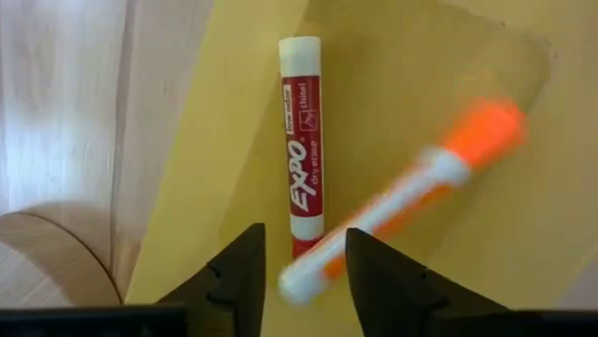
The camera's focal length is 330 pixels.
How far into the scene is the orange marker, counting from the camera?
Measured from the camera, the orange marker is 6.2 inches away.
Right or left: which way to slide the gripper toward the orange marker?
Aligning the TCP with the orange marker requires a shift to the right.
